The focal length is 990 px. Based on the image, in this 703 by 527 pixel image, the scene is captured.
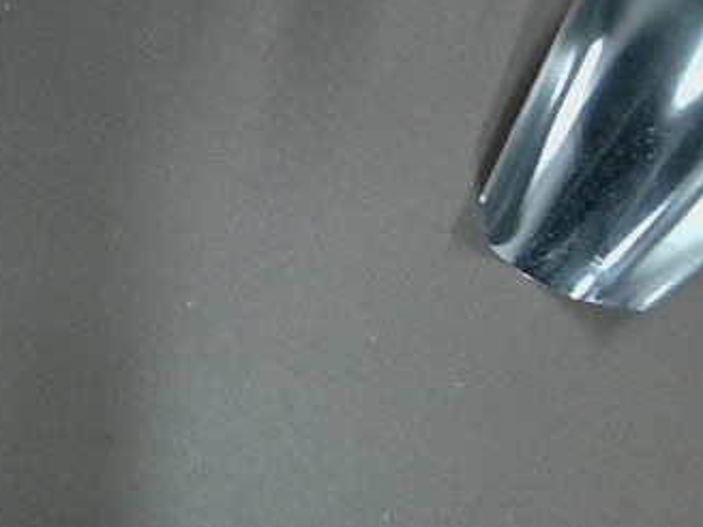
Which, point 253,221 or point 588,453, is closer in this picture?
point 253,221

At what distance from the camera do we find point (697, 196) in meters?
0.347

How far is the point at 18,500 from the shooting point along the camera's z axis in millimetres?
359

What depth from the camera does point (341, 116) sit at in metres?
0.349

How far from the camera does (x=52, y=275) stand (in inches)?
13.67

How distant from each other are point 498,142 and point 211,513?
0.170 metres

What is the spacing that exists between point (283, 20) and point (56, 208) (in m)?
0.105

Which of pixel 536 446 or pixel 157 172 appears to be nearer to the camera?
pixel 157 172

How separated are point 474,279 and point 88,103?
0.496 feet

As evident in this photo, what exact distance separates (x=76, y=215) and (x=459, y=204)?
137 millimetres

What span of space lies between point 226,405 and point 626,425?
0.478ft

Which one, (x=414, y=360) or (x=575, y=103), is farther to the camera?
(x=414, y=360)

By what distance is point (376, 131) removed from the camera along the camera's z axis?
352mm

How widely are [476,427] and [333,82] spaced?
13.6cm

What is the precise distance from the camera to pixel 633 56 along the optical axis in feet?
1.095

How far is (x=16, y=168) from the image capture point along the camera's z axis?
34.0 centimetres

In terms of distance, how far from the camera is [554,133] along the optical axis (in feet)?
1.126

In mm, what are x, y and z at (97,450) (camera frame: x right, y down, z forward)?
(-93, 69, 360)

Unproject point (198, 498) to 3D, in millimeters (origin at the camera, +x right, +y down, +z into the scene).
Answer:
(-56, 86, 367)

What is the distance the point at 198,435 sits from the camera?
0.363 meters

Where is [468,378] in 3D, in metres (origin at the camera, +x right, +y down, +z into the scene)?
(0.042, 0.041, 0.370)
